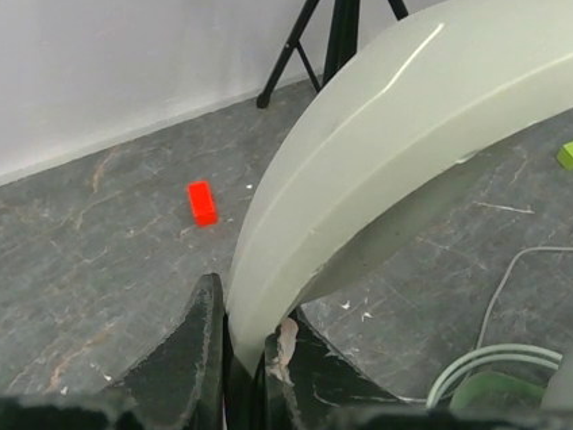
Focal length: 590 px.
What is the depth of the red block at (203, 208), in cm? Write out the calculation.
Physical size ≈ 5.4 cm
Opposite edges: (197, 183), (207, 225)
Size in the image = sqrt((207 - 197)^2 + (225 - 183)^2) = 43 px
Depth = focal length * physical size / size in the image = 590 * 5.4 / 43 = 74.1 cm
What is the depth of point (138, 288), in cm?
68.0
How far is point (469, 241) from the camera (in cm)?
67.5
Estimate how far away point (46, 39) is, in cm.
69.3
